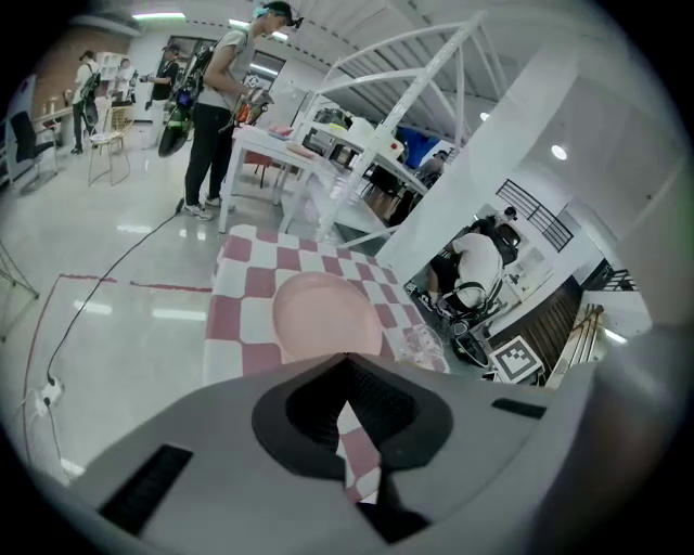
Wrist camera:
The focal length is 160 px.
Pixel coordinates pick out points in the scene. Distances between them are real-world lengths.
So how far is point x=365, y=218 from point x=467, y=374?
=> 168.5 centimeters
How much distance separates the camera from point x=383, y=254?
=> 108.0 centimeters
Given point x=308, y=266 and point x=241, y=165, return the one farther from the camera.
=> point x=241, y=165
Which is nearer to us in this shot, point x=242, y=297 or point x=208, y=368?
=> point x=208, y=368
what is distance of point x=467, y=374 to the camera
=> 117.7 centimeters
Give the depth of point x=365, y=218 relative to the camera.
=> 115.9 centimeters
